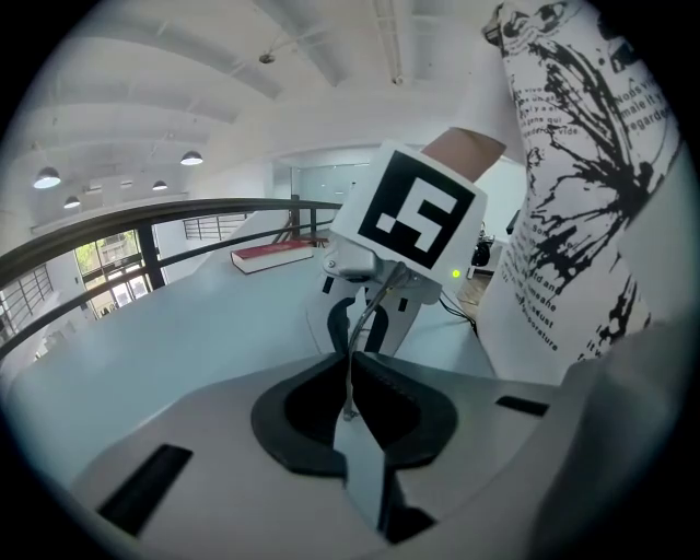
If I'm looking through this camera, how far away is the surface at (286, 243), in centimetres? From the viewpoint of this photo, the surface at (286, 243) is 67.7cm away.
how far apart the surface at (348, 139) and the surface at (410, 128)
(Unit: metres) The segment joining the surface at (348, 139) and the surface at (410, 128) has a length of 1.212m.
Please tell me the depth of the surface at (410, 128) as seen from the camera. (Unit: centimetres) Measured from the camera, the surface at (410, 128) is 231.1cm away.
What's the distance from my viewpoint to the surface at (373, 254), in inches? The z-distance from the camera to the surface at (373, 254) is 3.9in.
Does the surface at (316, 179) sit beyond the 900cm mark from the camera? No
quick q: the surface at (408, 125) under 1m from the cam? No
